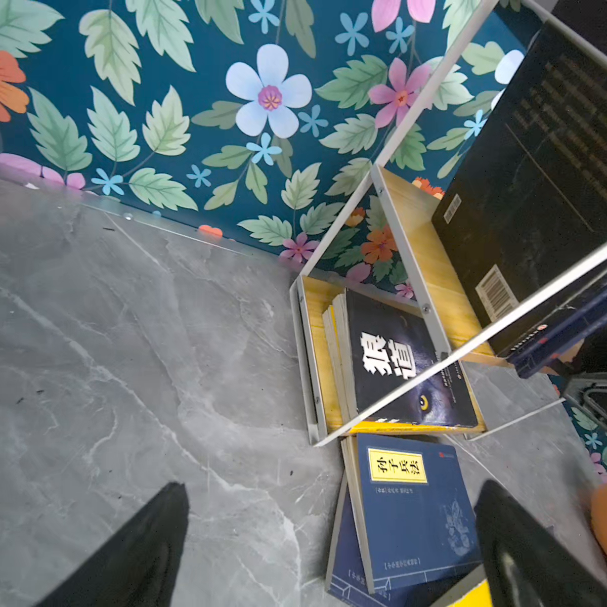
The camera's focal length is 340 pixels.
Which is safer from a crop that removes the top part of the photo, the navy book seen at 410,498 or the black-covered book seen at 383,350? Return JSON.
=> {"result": "the navy book"}
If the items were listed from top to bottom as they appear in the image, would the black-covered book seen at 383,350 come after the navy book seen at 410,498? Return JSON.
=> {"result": "no"}
